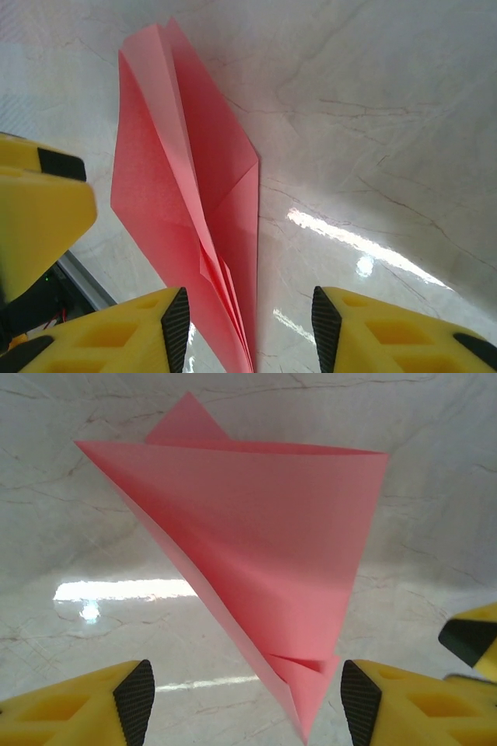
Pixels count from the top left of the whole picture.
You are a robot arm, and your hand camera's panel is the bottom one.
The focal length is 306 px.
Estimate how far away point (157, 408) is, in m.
0.102
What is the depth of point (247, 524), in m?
0.129
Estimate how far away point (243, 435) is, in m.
0.114
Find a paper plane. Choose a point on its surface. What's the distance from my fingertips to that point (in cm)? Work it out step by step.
Where the fingertips would meet: at (246, 675), depth ≈ 9.3 cm
Paper plane: at (264, 551), depth ≈ 13.7 cm
Forward = object depth - fingertip depth = 13.7 - 9.3 = 4.4 cm
Right of the fingertips ≈ 0.8 cm
Down from the fingertips ≈ -3.9 cm
Distance = sqrt(forward^2 + right^2 + down^2) = sqrt(4.4^2 + 0.8^2 + (-3.9)^2) = 5.9 cm
